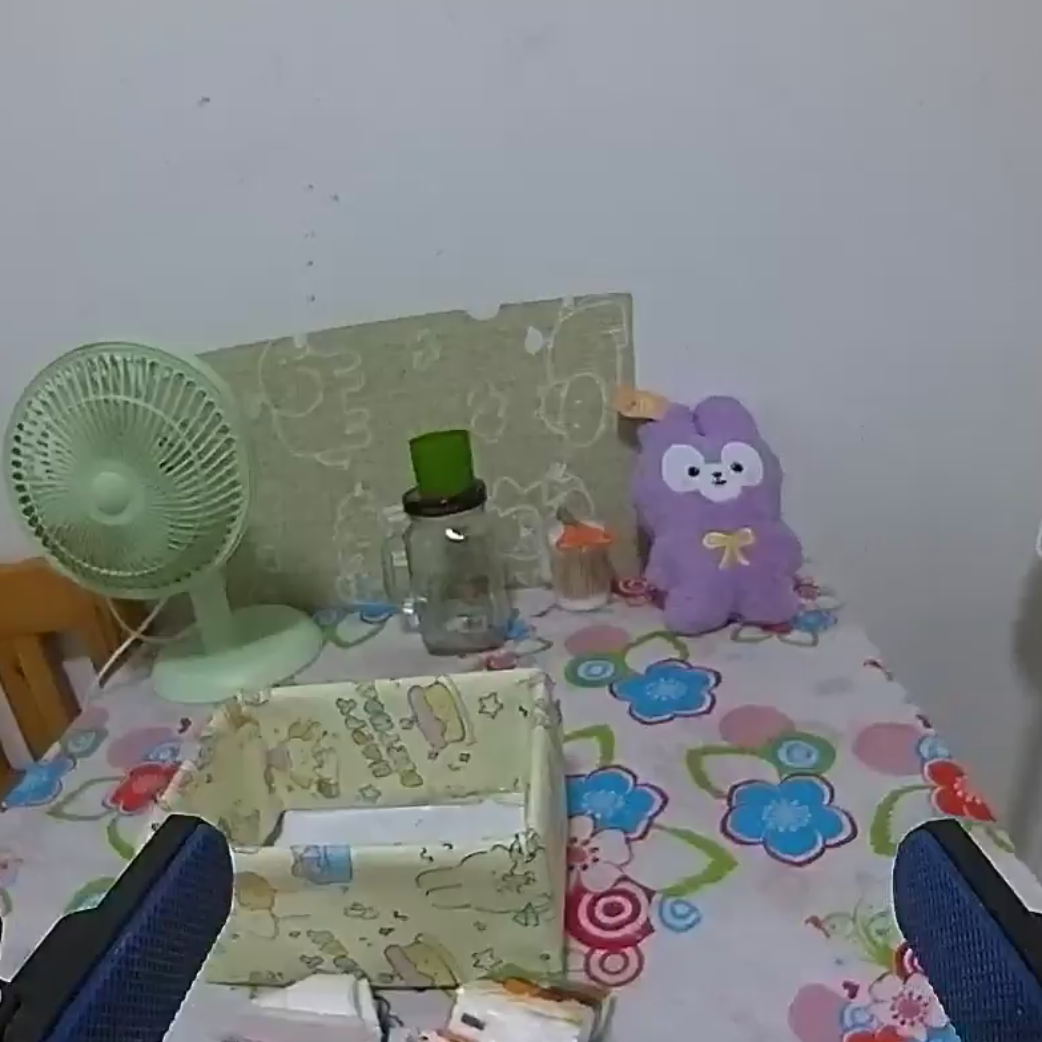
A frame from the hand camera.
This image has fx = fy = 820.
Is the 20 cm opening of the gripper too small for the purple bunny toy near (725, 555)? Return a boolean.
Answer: False
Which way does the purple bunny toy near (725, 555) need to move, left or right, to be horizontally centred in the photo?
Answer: left
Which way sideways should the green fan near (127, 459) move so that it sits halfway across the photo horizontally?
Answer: right
